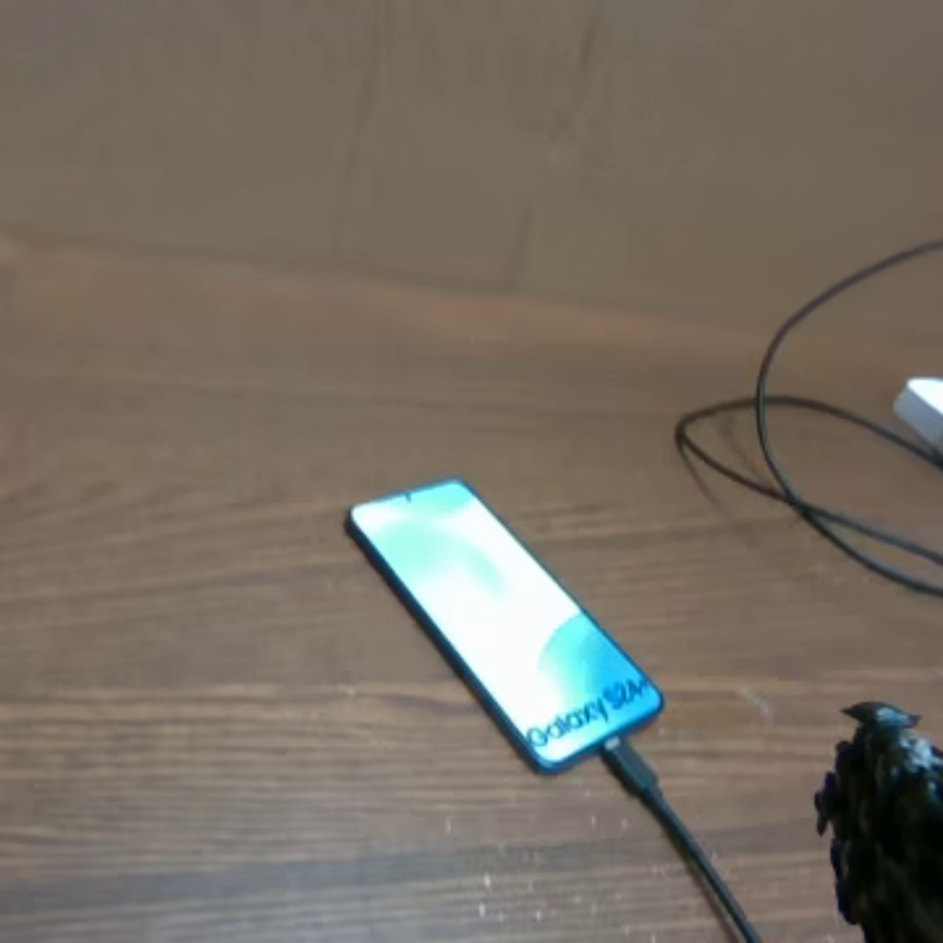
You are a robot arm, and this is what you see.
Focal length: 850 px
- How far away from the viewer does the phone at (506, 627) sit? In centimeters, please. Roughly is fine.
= 38
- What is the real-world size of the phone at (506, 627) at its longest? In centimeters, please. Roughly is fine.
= 16
